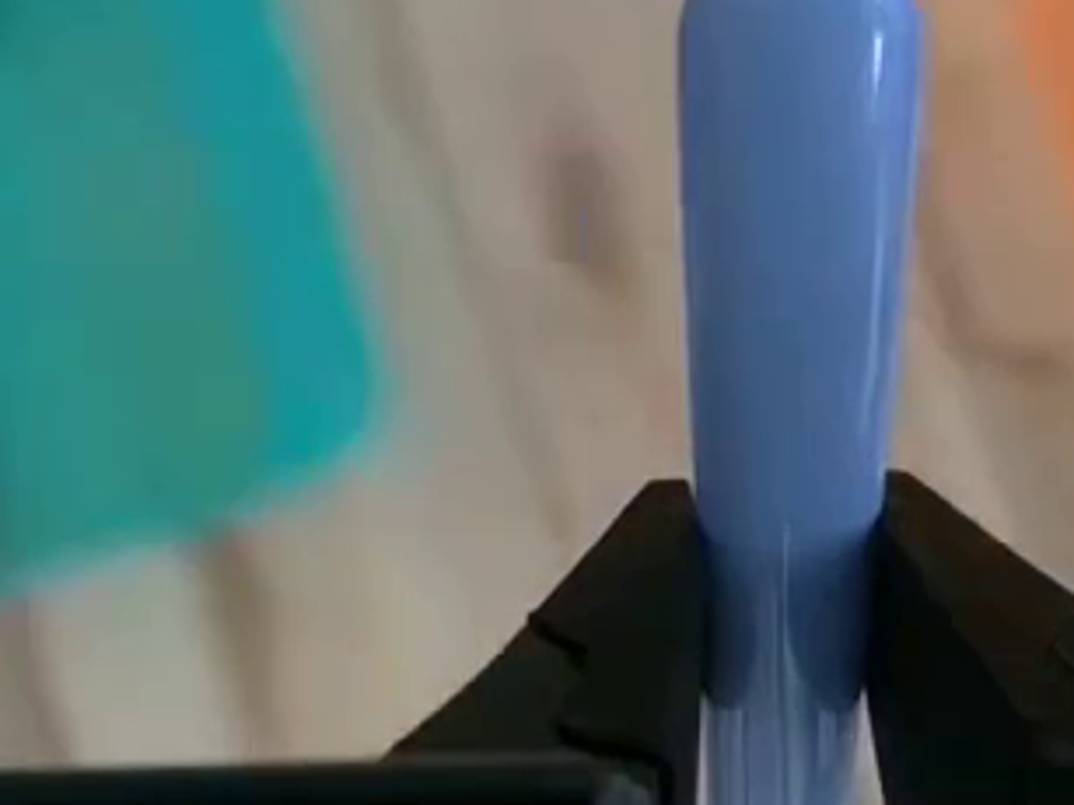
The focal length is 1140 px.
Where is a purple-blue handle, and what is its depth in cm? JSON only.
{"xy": [802, 22], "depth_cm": 7.1}
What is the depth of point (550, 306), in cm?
25.4
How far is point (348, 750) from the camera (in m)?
0.254
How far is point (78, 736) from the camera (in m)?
0.264
